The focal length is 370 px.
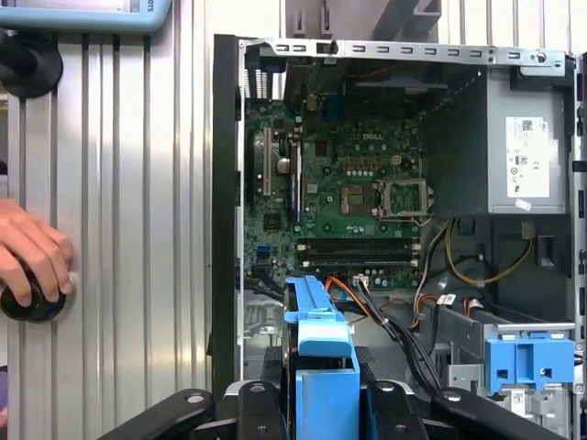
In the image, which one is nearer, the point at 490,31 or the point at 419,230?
the point at 419,230

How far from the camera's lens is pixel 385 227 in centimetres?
47.8

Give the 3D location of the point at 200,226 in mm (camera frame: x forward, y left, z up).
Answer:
(484, 121, -4)

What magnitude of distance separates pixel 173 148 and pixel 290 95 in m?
0.170

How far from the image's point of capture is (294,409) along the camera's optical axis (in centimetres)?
11.8

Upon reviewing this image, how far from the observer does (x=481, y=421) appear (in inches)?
3.85

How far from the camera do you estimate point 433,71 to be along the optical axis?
343mm

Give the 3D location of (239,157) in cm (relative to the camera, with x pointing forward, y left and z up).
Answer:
(31.8, 4.5, 5.9)

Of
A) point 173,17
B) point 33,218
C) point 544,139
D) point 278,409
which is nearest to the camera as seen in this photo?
point 278,409

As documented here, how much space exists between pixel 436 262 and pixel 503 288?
88 millimetres

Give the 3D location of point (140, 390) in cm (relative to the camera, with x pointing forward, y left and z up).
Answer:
(47.5, 19.8, -21.8)

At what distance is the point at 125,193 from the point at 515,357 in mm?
478

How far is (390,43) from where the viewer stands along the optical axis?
12.79 inches

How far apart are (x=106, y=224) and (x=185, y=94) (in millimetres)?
201

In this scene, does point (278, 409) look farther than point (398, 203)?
No

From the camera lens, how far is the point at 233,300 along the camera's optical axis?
313 millimetres

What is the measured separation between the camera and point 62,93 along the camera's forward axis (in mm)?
475

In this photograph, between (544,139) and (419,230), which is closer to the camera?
(544,139)

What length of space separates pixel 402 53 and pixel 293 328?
11.16 inches

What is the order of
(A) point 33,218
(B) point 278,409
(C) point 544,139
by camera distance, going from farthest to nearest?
(A) point 33,218 → (C) point 544,139 → (B) point 278,409

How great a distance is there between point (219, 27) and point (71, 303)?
1.370 feet

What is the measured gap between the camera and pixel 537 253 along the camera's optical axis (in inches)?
13.78

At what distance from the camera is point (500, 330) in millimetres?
334
